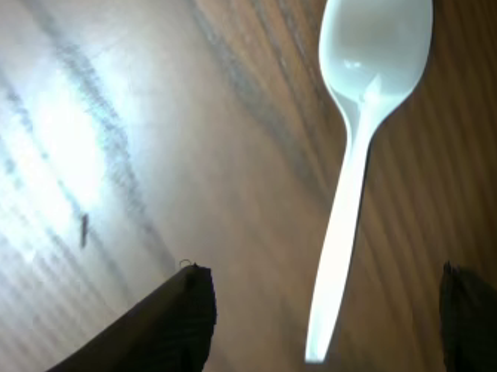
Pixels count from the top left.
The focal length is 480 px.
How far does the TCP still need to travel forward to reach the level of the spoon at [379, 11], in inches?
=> roughly 3.4 inches
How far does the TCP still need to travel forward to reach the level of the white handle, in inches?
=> roughly 3.0 inches
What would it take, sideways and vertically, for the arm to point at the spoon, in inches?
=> right: 0.8 inches / up: 1.4 inches
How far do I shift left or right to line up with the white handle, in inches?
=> right: 0.4 inches
